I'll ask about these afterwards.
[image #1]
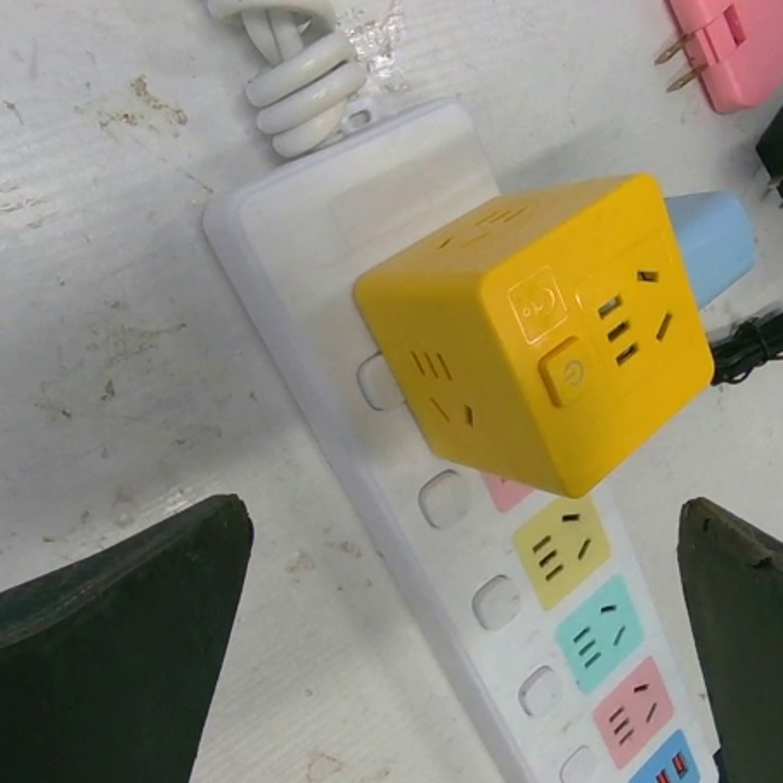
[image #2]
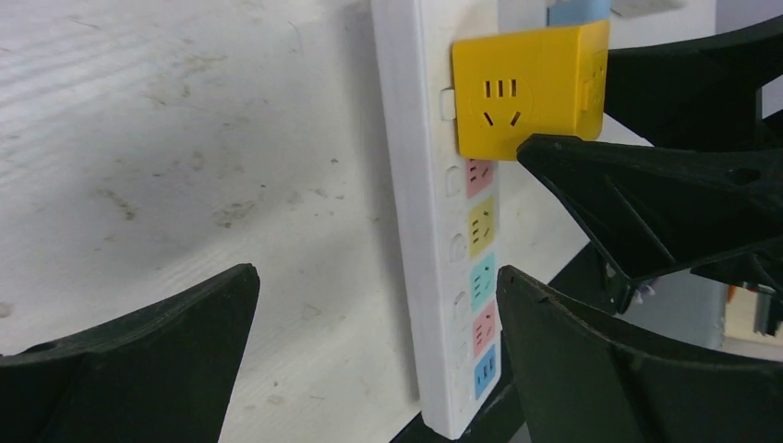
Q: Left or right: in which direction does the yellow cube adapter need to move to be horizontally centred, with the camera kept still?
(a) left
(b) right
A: (a) left
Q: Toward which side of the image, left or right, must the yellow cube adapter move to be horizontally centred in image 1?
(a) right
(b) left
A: (b) left
